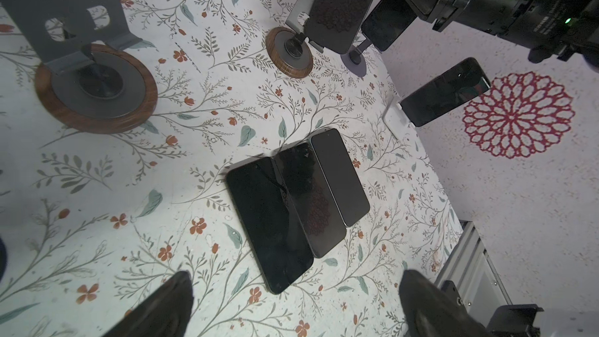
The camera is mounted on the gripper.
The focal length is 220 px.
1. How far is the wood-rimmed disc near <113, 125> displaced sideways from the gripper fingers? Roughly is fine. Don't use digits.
Eighteen centimetres to the left
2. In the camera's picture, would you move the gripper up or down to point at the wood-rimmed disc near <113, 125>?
Up
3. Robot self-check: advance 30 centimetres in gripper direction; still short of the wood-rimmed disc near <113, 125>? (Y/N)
N
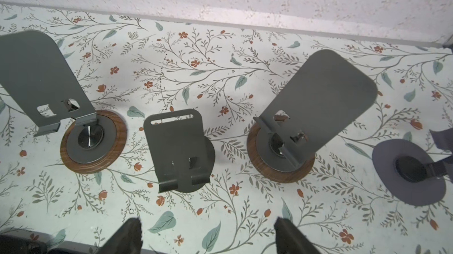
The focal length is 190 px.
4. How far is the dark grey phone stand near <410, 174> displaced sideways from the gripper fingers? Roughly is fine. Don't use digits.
Twenty-seven centimetres to the right
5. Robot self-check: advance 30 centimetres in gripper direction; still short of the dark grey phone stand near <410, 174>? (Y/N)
N
